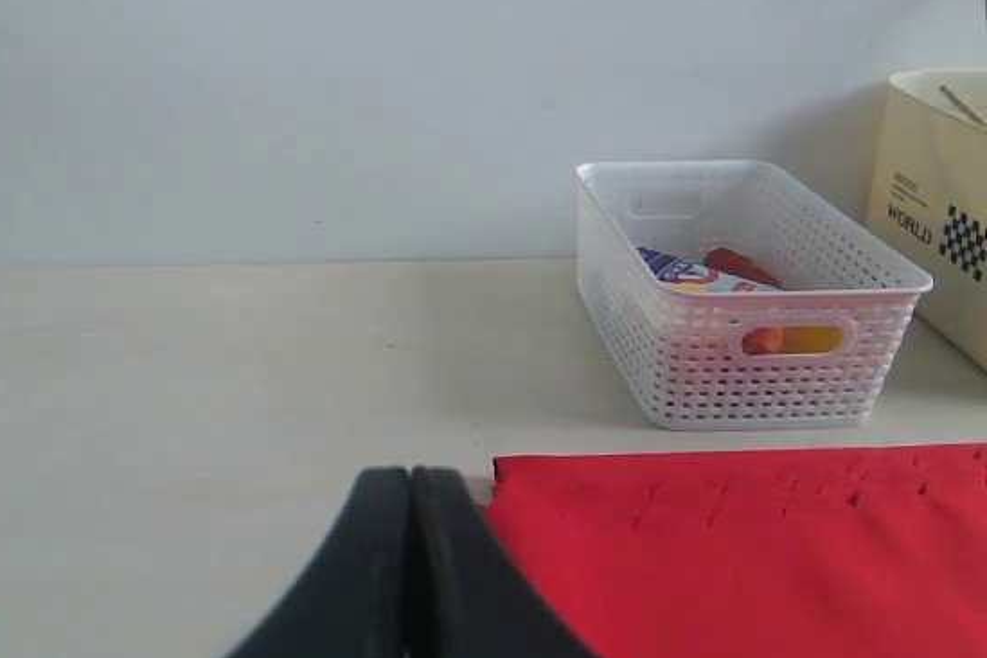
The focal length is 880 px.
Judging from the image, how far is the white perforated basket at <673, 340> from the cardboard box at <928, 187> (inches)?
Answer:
The 3D distance between the white perforated basket at <673, 340> and the cardboard box at <928, 187> comes to 9.9 in.
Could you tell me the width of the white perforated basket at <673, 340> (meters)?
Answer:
The white perforated basket at <673, 340> is approximately 0.204 m in width.
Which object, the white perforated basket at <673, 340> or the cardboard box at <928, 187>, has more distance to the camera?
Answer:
Given the white perforated basket at <673, 340> and the cardboard box at <928, 187>, the farther one from the lens is the cardboard box.
